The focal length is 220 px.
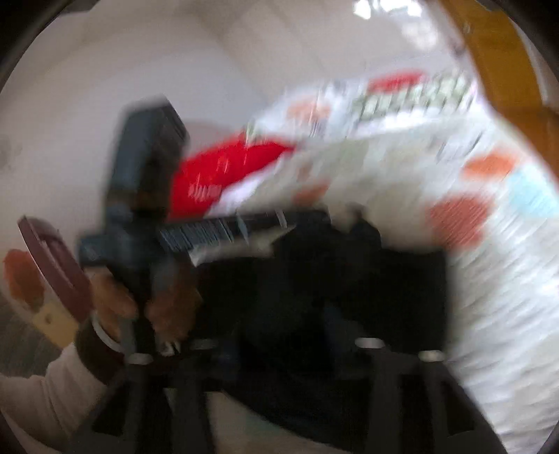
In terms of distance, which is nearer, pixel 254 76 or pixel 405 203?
pixel 405 203

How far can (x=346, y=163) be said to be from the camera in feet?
1.423

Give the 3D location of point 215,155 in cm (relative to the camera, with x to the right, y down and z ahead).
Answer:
(-24.7, -33.9, 73.4)

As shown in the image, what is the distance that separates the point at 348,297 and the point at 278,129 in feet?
2.186

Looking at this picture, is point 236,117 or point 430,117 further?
point 236,117

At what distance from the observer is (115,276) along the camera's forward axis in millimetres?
101

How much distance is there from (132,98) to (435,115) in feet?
6.316

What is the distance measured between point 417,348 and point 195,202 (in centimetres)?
85.3

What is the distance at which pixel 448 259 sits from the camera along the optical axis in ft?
0.503

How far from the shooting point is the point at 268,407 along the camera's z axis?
0.441 ft

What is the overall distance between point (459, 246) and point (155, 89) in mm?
2088

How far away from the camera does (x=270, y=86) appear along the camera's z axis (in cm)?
180.0

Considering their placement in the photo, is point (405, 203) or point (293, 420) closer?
point (293, 420)

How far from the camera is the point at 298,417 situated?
4.62 inches

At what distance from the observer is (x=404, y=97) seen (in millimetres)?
411

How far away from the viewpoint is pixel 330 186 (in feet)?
1.295

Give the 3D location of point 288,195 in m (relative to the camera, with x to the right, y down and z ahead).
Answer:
(0.016, -0.115, 0.483)

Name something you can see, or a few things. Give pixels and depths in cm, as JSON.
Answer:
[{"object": "black pants", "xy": [349, 279], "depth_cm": 19.0}]
